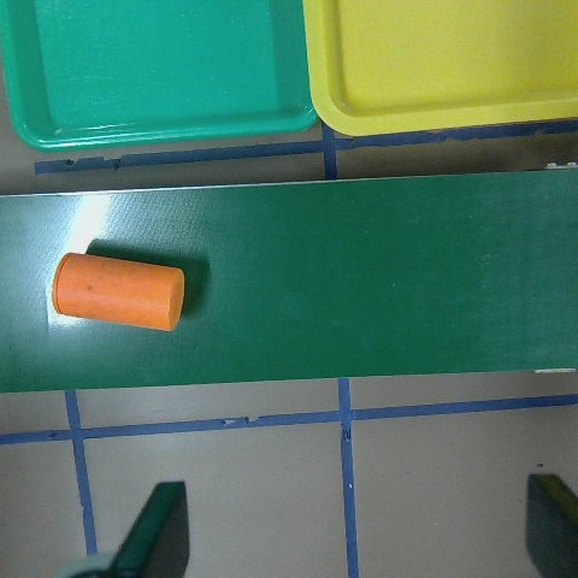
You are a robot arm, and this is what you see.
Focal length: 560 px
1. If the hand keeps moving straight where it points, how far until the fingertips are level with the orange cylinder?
About 23.8 centimetres.
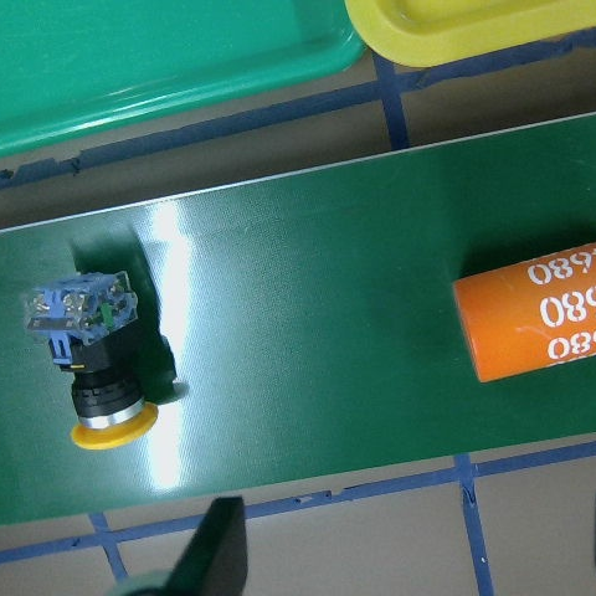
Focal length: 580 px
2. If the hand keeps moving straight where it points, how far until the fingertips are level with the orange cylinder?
About 7.8 centimetres.
